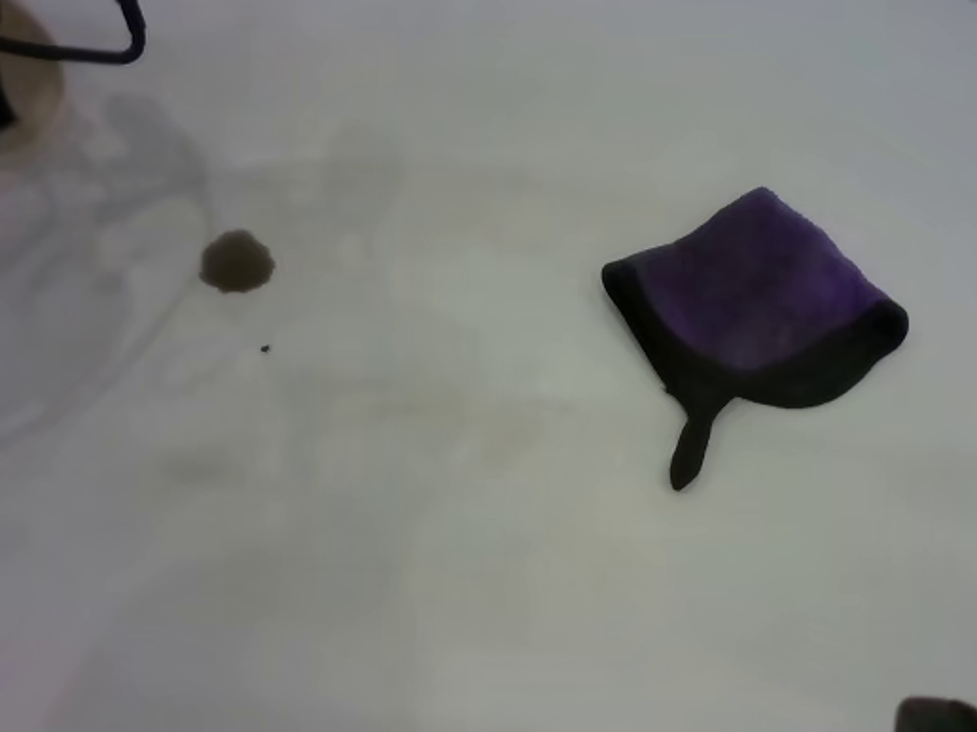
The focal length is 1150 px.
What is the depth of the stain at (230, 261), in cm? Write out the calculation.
True size ≈ 3.6 cm
Edge pixels: (201, 261), (273, 261)
Size in the image = 273 − 201 = 72 px
Depth = focal length × true size ÷ size in the image = 1150 × 3.6 ÷ 72 = 57.5 cm
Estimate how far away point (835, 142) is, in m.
0.656
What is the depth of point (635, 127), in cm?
65.6
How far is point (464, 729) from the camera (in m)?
0.473
